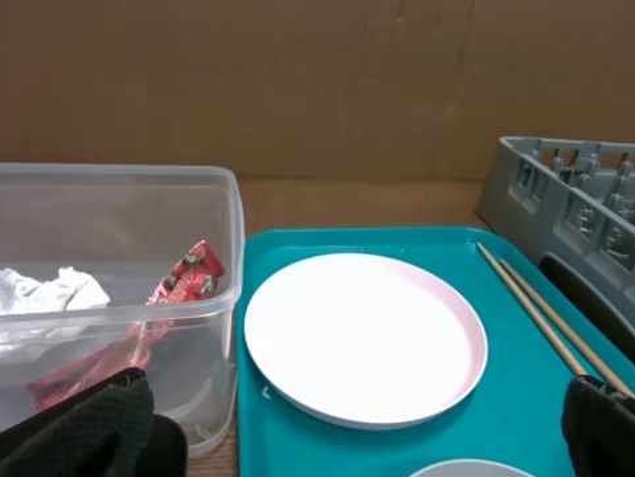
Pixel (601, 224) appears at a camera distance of 37 centimeters.
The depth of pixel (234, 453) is 26 centimeters.
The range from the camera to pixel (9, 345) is 20 centimeters.
